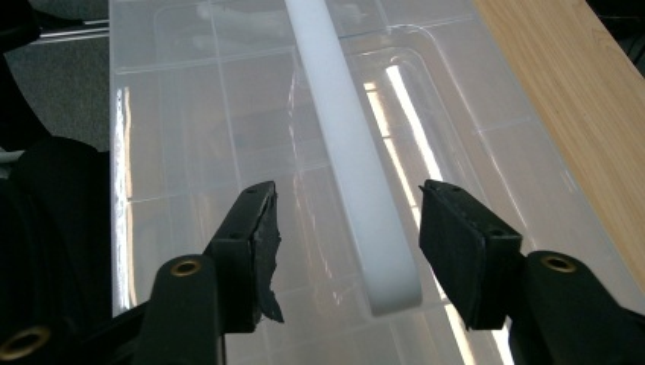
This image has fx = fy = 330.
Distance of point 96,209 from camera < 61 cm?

Yes.

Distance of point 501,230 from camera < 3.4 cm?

No.

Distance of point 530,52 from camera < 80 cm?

Yes.

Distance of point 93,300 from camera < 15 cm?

No.

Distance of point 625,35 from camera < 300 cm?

Yes.

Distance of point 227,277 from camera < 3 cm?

No.

